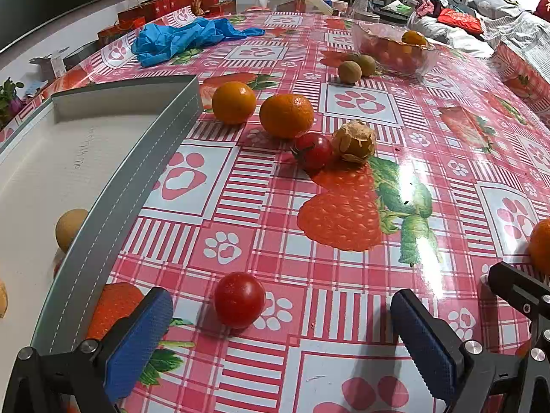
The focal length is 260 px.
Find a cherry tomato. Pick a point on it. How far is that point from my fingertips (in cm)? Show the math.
Where the fingertips would meet: pixel (280, 283), depth: about 13.1 cm
Cherry tomato: pixel (239, 293), depth: about 9.7 cm
Ahead = object depth - fingertip depth = 9.7 - 13.1 = -3.4 cm
Right of the fingertips: about -1.6 cm
Down from the fingertips: about -0.5 cm
Total distance = sqrt(ahead^2 + right^2 + down^2) = sqrt((-3.4)^2 + (-1.6)^2 + (-0.5)^2) = 3.8 cm
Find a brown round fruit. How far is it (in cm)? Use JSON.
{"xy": [348, 70], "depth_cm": 23.4}
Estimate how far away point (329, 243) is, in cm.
13.3
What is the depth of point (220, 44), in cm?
34.3
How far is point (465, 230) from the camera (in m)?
0.137
